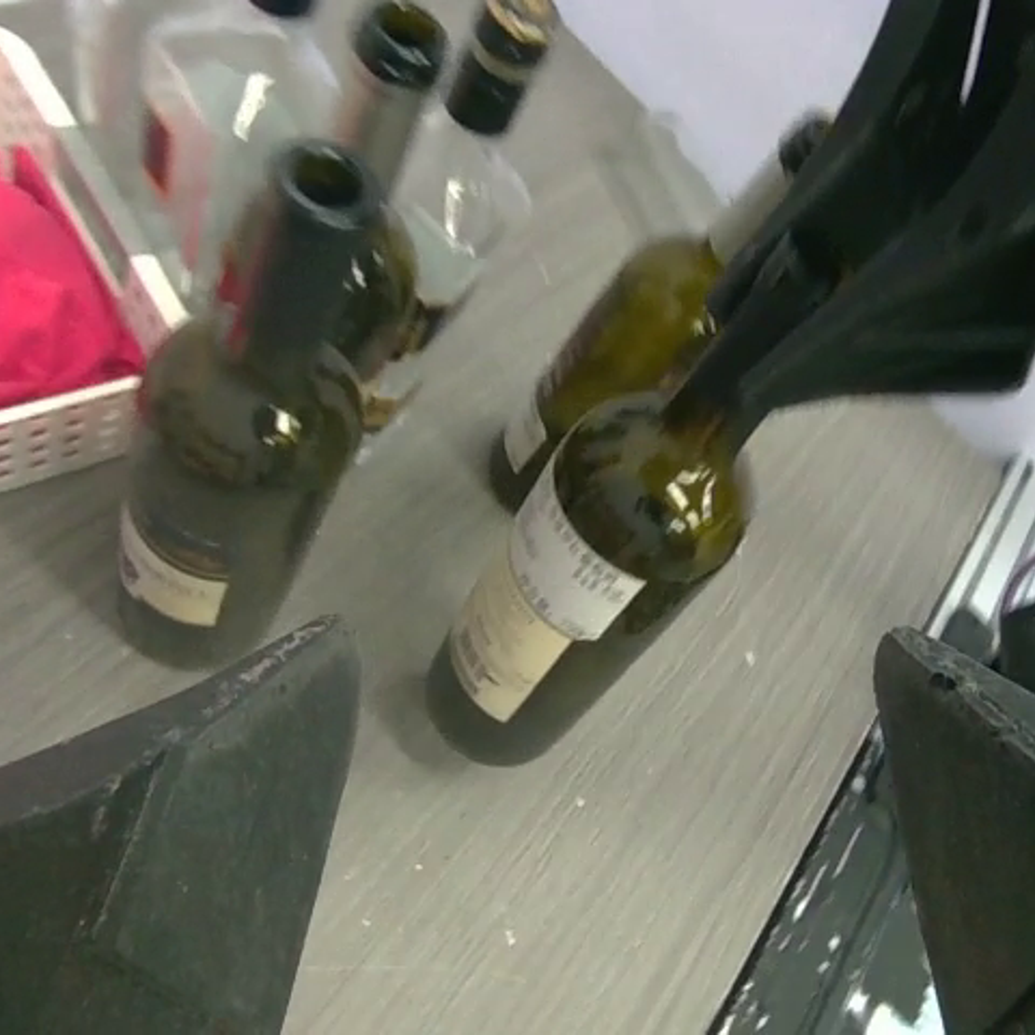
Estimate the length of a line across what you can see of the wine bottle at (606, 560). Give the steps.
True span ≈ 7.2 cm
Edge pixels: (531, 491), (671, 620)
Span in pixels = √((671 - 531)² + (620 - 491)²) = 190 px
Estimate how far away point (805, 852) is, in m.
0.568
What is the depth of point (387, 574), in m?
0.514
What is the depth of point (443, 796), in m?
0.476
